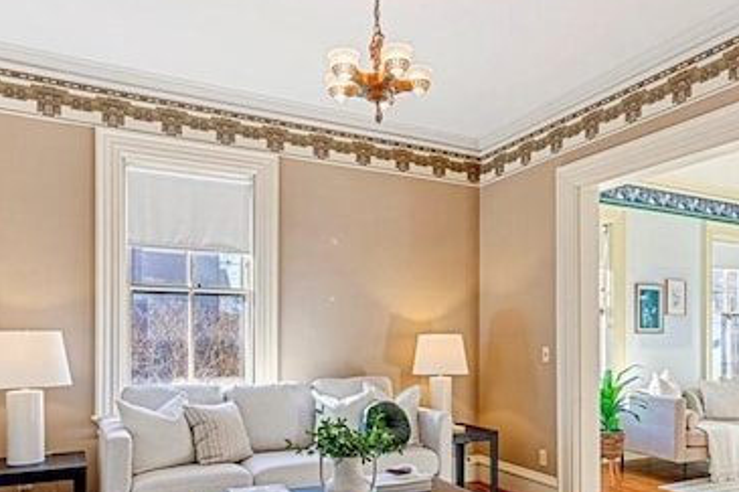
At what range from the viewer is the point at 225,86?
457 centimetres

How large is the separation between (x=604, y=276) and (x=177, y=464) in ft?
15.4

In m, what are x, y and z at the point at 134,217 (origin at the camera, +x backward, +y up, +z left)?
(-4.45, 0.18, 1.61)

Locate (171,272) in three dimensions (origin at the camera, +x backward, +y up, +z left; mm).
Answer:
(-4521, -207, 1404)

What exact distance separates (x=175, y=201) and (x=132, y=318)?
2.92ft

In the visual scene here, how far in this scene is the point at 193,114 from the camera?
4.66 m

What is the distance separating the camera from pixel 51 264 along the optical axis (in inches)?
162

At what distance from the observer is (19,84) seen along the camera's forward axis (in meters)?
4.18

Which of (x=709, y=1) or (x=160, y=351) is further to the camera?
(x=160, y=351)

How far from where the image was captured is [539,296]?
4.78 meters

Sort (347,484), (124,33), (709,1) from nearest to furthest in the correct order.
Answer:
(347,484) < (709,1) < (124,33)

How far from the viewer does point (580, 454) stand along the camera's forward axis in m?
4.28

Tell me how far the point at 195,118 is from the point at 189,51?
28.1 inches

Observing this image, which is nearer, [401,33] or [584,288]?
[401,33]

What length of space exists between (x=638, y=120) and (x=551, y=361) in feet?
6.03

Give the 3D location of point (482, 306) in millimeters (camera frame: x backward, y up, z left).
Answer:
(-5475, -561, -1036)

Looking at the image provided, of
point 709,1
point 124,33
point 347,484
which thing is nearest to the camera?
point 347,484

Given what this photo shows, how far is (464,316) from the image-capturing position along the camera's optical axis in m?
5.46

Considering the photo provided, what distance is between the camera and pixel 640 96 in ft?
13.1

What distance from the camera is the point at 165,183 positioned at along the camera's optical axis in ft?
15.0

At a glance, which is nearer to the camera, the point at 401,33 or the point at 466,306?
the point at 401,33

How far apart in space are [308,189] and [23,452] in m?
2.62

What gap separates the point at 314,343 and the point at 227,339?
2.16ft
